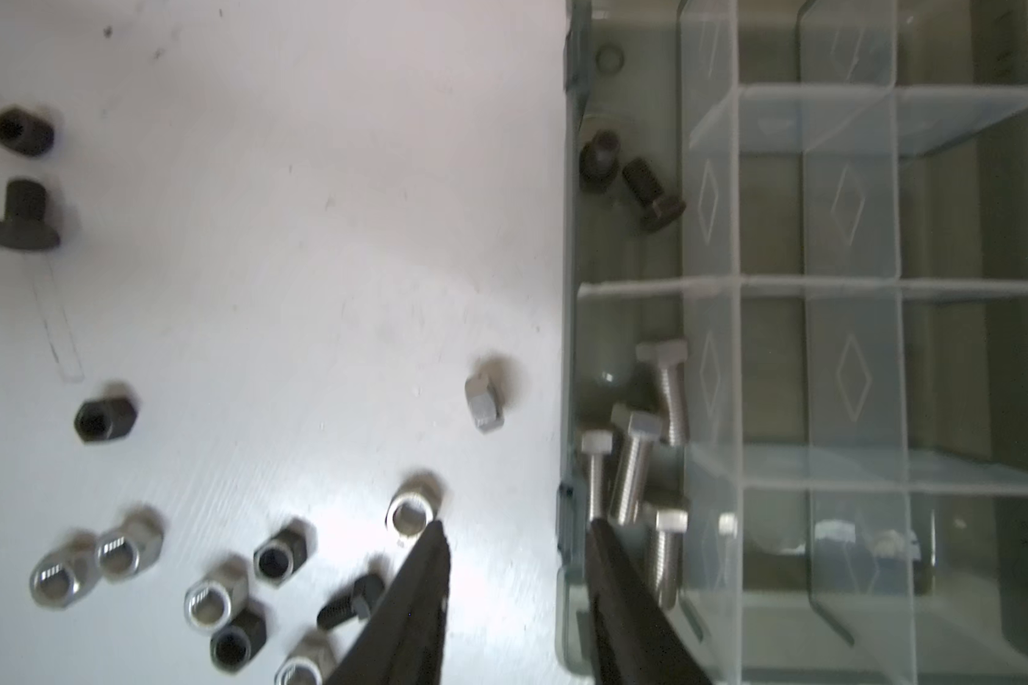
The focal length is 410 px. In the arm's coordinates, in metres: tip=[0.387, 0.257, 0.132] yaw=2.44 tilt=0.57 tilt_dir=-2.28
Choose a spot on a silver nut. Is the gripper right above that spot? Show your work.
Silver nut: at (131, 543)
Spot straight below the gripper: (512, 436)
Error right in the picture ~ -0.189 m
Error up in the picture ~ -0.046 m
Picture right, in the arm's axes = (cos(yaw), sin(yaw)) = (cos(2.44), sin(2.44)) = (-0.764, 0.645)
Picture up, in the arm's axes = (-sin(yaw), cos(yaw)) = (-0.645, -0.764)
Move = error right * picture right + error up * picture up = -0.189 * (-0.764, 0.645) + (-0.046) * (-0.645, -0.764) = (0.174, -0.087) m
New position = tip + move = (0.387, 0.257) + (0.174, -0.087) = (0.561, 0.170) m
Distance to move = sqrt(0.174**2 + (-0.087)**2) = 0.195 m
Lined up (within 0.02 m)? 0.195 >= 0.02, so no
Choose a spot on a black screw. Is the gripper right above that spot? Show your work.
Black screw: at (359, 602)
Spot straight below the gripper: (512, 436)
Error right in the picture ~ -0.075 m
Error up in the picture ~ -0.070 m
Picture right, in the arm's axes = (cos(yaw), sin(yaw)) = (cos(2.44), sin(2.44)) = (-0.764, 0.645)
Picture up, in the arm's axes = (-sin(yaw), cos(yaw)) = (-0.645, -0.764)
Move = error right * picture right + error up * picture up = -0.075 * (-0.764, 0.645) + (-0.070) * (-0.645, -0.764) = (0.102, 0.005) m
New position = tip + move = (0.387, 0.257) + (0.102, 0.005) = (0.489, 0.262) m
Distance to move = sqrt(0.102**2 + 0.005**2) = 0.102 m
Lined up (within 0.02 m)? 0.102 >= 0.02, so no
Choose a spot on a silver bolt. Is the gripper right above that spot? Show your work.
Silver bolt: at (639, 424)
Spot straight below the gripper: (512, 436)
Error right in the picture ~ 0.056 m
Error up in the picture ~ 0.011 m
Picture right, in the arm's axes = (cos(yaw), sin(yaw)) = (cos(2.44), sin(2.44)) = (-0.764, 0.645)
Picture up, in the arm's axes = (-sin(yaw), cos(yaw)) = (-0.645, -0.764)
Move = error right * picture right + error up * picture up = 0.056 * (-0.764, 0.645) + 0.011 * (-0.645, -0.764) = (-0.050, 0.028) m
New position = tip + move = (0.387, 0.257) + (-0.050, 0.028) = (0.337, 0.285) m
Distance to move = sqrt((-0.050)**2 + 0.028**2) = 0.057 m
Lined up (within 0.02 m)? 0.057 >= 0.02, so no
